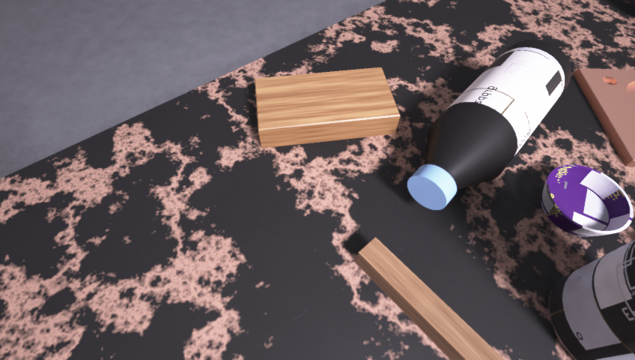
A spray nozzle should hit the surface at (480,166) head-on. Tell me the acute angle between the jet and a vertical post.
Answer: 59°
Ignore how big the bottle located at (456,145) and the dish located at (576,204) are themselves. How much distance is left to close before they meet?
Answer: 2.8 centimetres
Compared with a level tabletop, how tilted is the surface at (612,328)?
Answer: 90°
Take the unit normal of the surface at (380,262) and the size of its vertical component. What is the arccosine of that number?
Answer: 0°
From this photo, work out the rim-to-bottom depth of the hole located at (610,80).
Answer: 0.6 centimetres
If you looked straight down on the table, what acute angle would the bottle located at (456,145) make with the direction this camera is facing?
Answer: 42°
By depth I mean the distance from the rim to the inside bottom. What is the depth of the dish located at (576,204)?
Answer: 1.4 centimetres
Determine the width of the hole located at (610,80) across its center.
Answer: 1.3 centimetres
